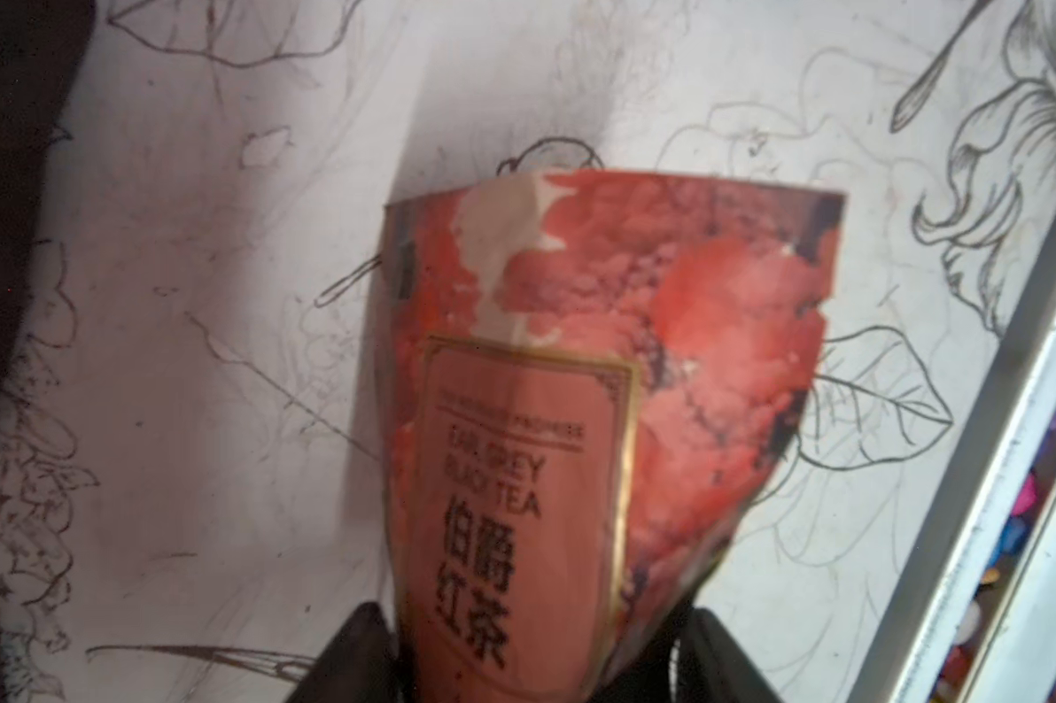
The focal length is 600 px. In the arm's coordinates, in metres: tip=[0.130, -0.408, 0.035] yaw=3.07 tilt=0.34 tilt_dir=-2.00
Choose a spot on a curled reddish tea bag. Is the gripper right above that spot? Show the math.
Curled reddish tea bag: pixel (599, 353)
Where the gripper would land: (538, 640)
Offset right in the image ≈ 0.003 m
Offset up in the image ≈ 0.049 m
Image right, in the arm's axes = (cos(yaw), sin(yaw)) = (cos(3.07), sin(3.07)) = (-0.997, 0.072)
Image up, in the arm's axes = (-sin(yaw), cos(yaw)) = (-0.072, -0.997)
Move = offset right × image right + offset up × image up = 0.003 × (-0.997, 0.072) + 0.049 × (-0.072, -0.997) = (-0.007, -0.049) m
Goal = tip + move = (0.130, -0.408) + (-0.007, -0.049) = (0.123, -0.457) m
Distance to move = √((-0.007)² + (-0.049)²) = 0.049 m
Lined up (within 0.02 m)? 0.049 ≥ 0.02, so no
